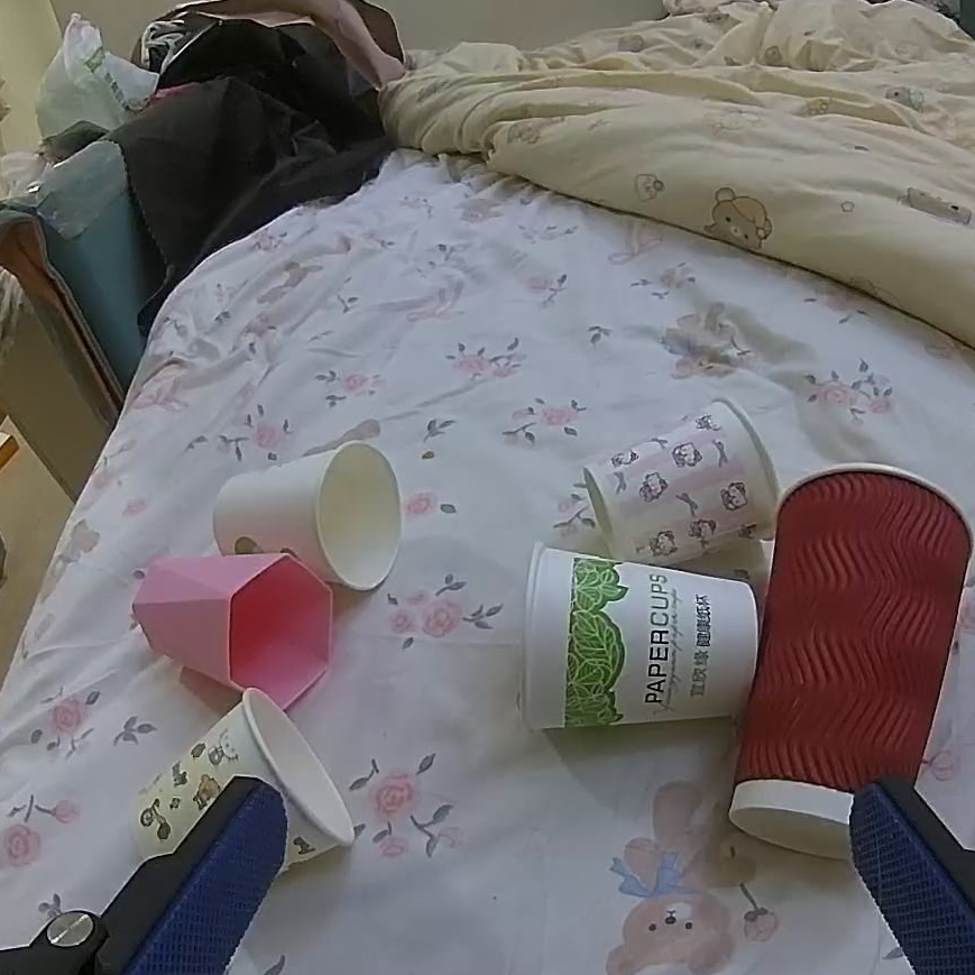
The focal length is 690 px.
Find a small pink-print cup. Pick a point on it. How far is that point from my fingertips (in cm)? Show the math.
Where the fingertips would meet: at (572, 777), depth ≈ 12.9 cm
Small pink-print cup: at (686, 497), depth ≈ 28.2 cm
Ahead = object depth − fingertip depth = 28.2 − 12.9 = 15.3 cm
Right of the fingertips ≈ 4.8 cm
Down from the fingertips ≈ -7.3 cm
Straight-line distance = √(ahead² + right² + down²) = √(15.3² + 4.8² + (-7.3)²) = 17.6 cm
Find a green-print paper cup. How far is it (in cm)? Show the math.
Location: (635, 654)
Edges: (522, 638), (757, 638)
Size in the image = 757 − 522 = 235 px
Actual size ≈ 8.4 cm
Depth = focal length × actual size / size in the image = 690 × 8.4 / 235 = 24.7 cm
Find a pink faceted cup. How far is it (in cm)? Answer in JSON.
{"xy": [237, 621], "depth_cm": 26.2}
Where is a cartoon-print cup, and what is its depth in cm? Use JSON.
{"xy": [210, 767], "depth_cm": 21.6}
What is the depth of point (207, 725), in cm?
29.3
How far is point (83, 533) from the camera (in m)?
0.38
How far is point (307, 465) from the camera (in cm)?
30.6
